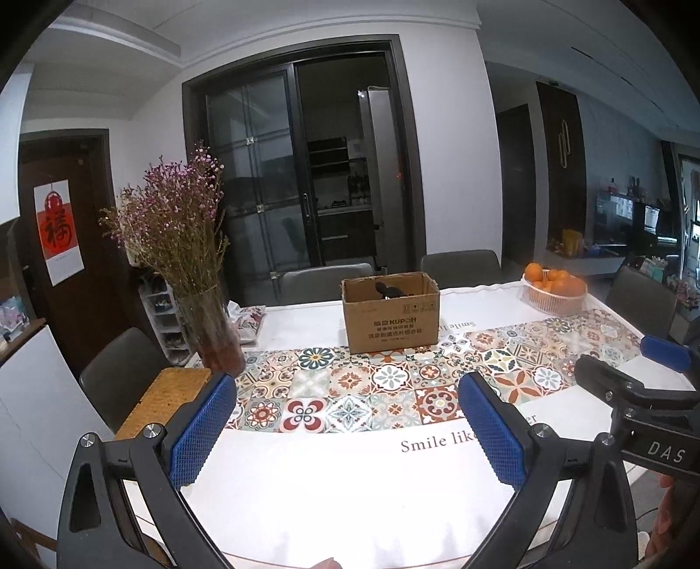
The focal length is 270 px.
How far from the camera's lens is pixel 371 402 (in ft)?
1.72

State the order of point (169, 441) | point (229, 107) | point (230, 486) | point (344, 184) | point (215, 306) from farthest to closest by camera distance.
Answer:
point (344, 184), point (229, 107), point (215, 306), point (230, 486), point (169, 441)

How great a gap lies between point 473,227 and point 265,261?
4.927 ft

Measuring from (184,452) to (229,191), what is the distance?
6.530 feet

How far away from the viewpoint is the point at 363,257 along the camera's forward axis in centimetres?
375.0

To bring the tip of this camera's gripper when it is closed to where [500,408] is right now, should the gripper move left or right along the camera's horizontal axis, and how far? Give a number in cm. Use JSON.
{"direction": "right", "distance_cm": 5.5}

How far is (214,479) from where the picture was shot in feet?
1.18

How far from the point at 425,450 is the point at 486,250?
892mm

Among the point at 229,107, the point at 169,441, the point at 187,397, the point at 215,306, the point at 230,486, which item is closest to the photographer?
the point at 169,441

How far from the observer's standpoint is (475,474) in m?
0.33

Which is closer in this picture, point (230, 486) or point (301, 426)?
point (230, 486)

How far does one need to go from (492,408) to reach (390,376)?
52.8 centimetres

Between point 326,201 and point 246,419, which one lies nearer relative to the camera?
point 246,419

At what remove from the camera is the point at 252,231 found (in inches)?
71.99

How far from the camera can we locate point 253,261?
1925 mm

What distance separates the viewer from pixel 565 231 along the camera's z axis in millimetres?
2105

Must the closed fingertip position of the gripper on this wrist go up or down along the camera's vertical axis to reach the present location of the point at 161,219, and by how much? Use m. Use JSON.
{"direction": "up", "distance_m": 0.191}

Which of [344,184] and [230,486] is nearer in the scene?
[230,486]

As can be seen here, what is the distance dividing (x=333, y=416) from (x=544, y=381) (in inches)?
18.66

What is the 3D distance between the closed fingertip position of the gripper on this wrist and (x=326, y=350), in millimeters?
598

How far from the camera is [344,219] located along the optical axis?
3557 mm

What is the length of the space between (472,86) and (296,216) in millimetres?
1551

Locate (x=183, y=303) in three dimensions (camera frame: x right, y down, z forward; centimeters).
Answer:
(-37.5, 1.2, 53.7)

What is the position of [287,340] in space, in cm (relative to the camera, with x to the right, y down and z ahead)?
(-17.8, 12.7, 78.2)

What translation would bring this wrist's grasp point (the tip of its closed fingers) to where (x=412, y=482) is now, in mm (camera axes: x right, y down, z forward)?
(103, 256, 213)

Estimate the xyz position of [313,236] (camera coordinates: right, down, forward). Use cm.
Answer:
(-23.0, -41.9, 180.7)

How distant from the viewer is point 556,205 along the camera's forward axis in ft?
7.15
